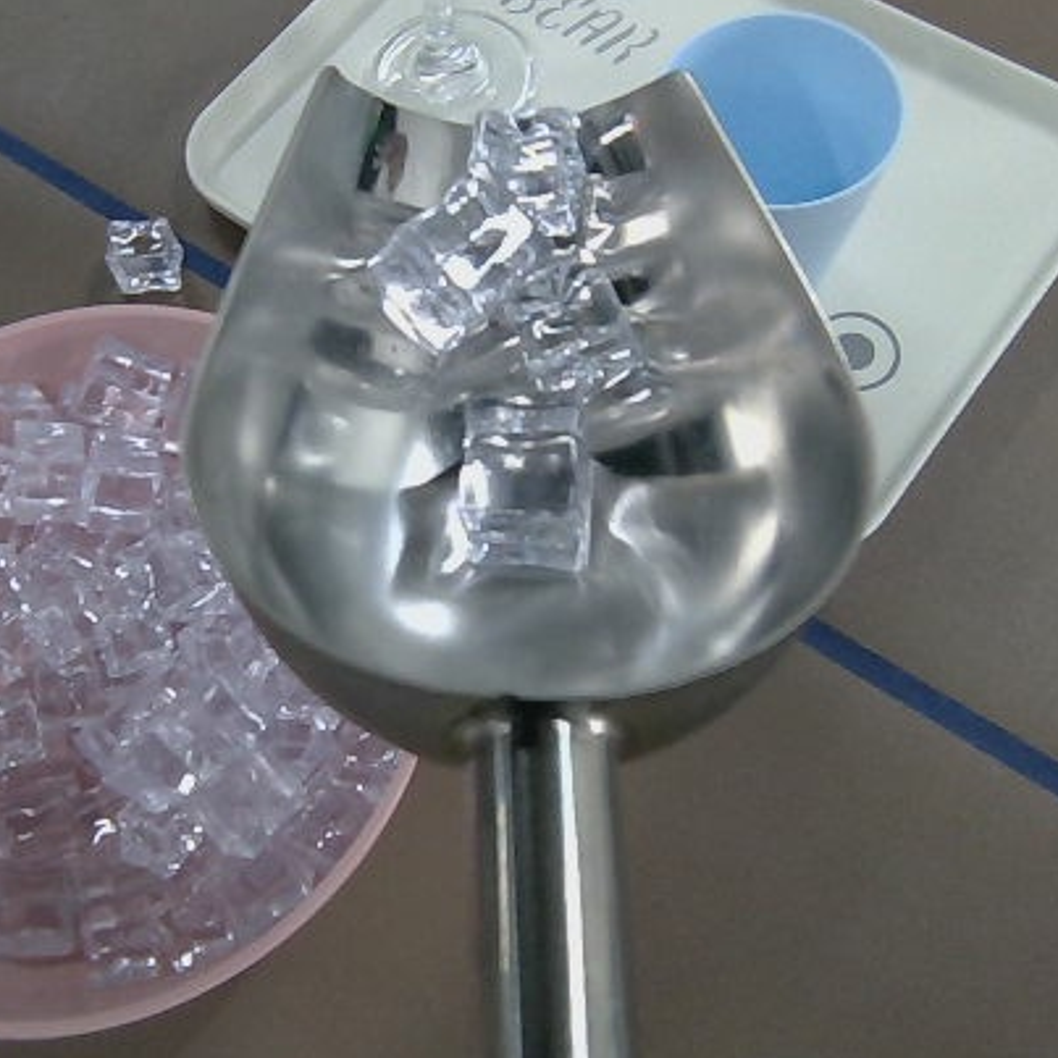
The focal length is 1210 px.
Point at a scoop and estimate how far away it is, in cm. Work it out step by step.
Location: (321, 437)
Edge pixels: (319, 690), (866, 453)
Size in the image = sqrt((866 - 319)^2 + (690 - 453)^2) = 596 px
Actual size: about 8.4 cm
Distance from the camera = focal length * actual size / size in the image = 1210 * 8.4 / 596 = 17.1 cm
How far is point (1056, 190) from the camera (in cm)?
45.0
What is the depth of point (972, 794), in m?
0.373
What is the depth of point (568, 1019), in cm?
12.0
